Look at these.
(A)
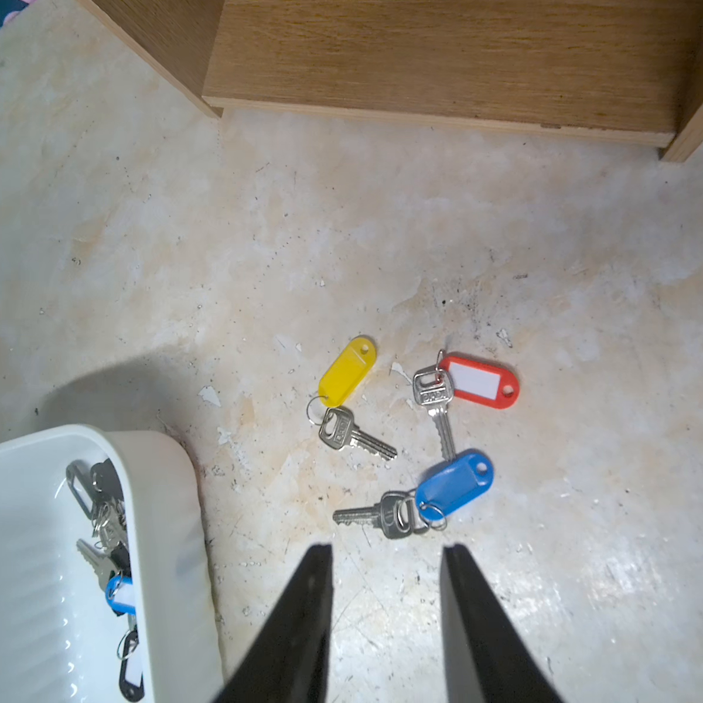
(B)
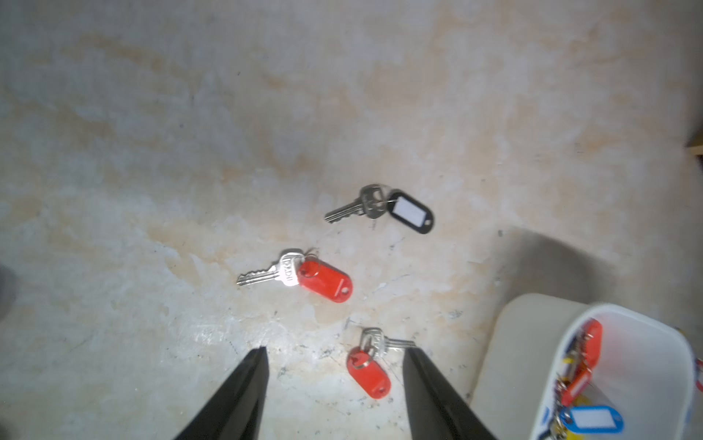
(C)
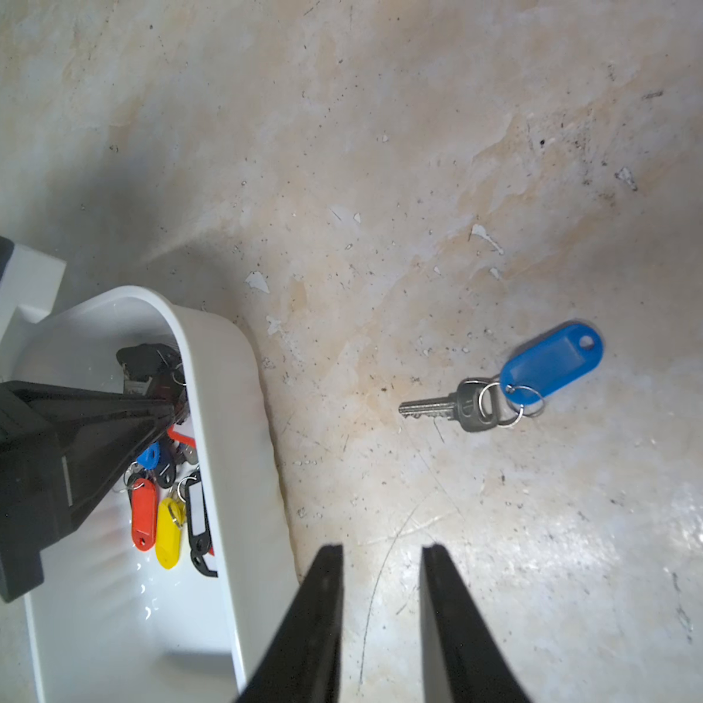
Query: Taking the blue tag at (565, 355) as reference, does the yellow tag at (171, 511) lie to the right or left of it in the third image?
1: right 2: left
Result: 2
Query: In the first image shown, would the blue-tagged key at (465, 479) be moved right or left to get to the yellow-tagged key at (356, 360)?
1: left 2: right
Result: 1
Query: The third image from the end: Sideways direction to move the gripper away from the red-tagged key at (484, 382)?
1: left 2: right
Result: 1
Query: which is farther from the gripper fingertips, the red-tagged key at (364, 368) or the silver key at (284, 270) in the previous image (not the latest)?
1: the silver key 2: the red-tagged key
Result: 2
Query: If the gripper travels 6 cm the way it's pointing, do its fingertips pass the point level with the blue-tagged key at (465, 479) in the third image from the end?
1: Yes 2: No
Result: 2
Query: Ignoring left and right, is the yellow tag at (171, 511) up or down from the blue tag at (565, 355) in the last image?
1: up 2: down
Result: 2
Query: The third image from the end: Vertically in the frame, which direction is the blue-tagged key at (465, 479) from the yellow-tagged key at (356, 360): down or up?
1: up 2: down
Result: 2
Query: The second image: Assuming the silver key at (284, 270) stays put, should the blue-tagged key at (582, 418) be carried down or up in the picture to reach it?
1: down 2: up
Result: 2
